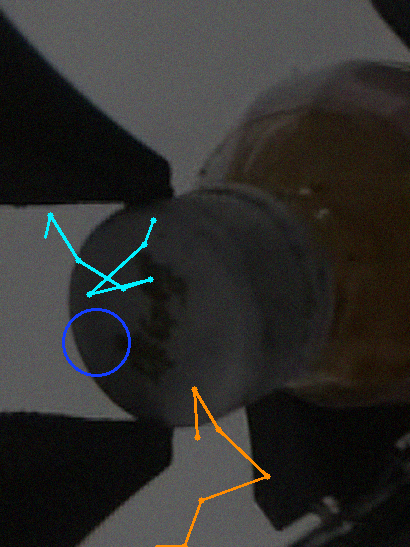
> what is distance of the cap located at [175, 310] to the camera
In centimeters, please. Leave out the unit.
10.8
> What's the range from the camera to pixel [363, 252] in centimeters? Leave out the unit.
13.1
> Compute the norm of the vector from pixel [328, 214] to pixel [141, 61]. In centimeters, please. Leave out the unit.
24.5
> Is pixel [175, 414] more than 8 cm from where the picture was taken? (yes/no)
Yes
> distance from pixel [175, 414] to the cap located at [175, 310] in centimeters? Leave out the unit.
1.3
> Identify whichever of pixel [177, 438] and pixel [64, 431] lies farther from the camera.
pixel [177, 438]
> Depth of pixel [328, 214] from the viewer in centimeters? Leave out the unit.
13.2
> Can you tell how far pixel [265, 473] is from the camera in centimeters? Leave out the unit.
18.1
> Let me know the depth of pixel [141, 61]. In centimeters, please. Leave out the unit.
36.2
